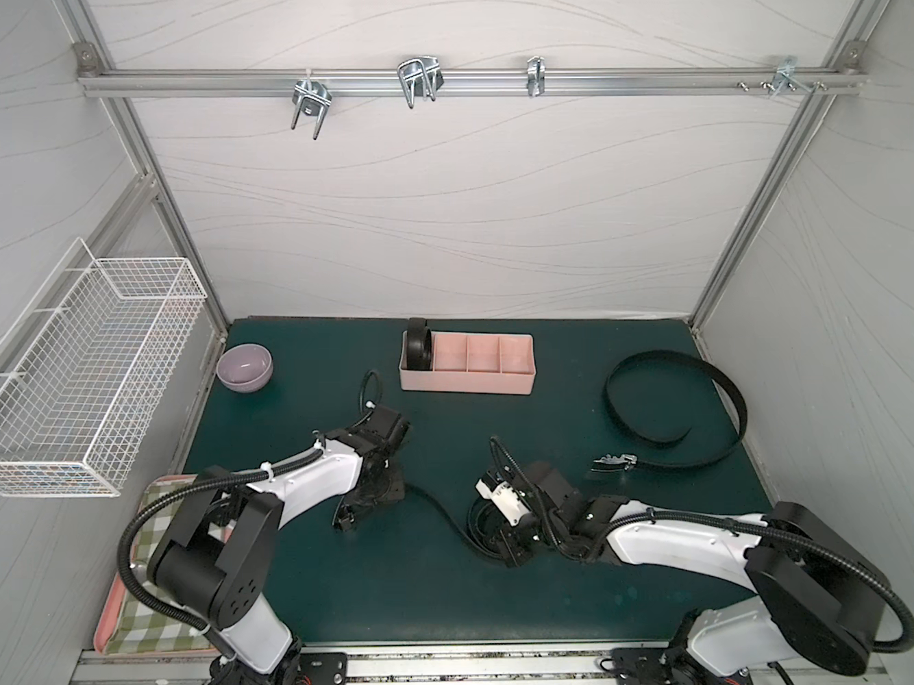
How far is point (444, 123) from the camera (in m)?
0.901
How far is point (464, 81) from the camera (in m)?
0.800
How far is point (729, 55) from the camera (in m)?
0.823
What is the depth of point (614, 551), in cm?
62.0
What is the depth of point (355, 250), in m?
1.109
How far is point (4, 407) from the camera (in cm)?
60.5
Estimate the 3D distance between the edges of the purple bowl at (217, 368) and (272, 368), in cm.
12.3
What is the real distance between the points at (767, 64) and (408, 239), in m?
0.706
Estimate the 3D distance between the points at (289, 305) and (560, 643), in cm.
92.1
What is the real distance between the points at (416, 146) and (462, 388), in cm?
49.1
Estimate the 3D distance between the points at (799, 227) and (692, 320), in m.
0.360
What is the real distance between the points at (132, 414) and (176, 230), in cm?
54.5
